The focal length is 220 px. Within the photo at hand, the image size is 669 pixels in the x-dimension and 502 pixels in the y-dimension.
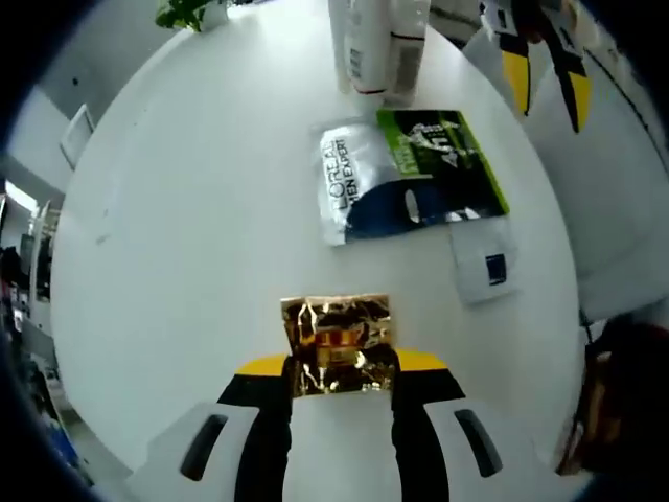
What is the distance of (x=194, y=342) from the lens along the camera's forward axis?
0.472ft

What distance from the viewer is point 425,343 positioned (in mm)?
134

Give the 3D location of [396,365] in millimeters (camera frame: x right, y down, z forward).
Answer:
(25, 50, 85)

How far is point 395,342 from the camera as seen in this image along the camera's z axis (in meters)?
0.136

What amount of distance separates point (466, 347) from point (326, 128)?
0.698 feet

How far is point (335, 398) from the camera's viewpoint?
12.9 centimetres

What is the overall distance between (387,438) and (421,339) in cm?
8.4

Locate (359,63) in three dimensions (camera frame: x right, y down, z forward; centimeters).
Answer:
(1.5, -14.0, 12.1)

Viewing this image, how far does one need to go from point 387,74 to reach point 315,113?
8.1 centimetres

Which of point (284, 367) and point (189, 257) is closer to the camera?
point (284, 367)

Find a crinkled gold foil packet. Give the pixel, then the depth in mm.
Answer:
(337, 344), 118 mm

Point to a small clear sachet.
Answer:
[484, 272]

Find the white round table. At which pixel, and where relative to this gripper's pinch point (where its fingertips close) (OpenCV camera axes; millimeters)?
(188, 230), offset (-134, -68, 43)

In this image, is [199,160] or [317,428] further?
[199,160]

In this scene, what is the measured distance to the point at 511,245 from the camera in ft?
0.472

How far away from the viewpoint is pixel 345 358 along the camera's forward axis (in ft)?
0.384

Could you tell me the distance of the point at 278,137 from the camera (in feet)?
0.596

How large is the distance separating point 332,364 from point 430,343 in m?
0.068

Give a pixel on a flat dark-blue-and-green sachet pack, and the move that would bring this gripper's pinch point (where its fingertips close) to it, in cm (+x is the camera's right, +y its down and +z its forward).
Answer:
[410, 175], offset (5.7, -10.9, 3.4)

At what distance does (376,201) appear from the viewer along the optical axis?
6.14 inches
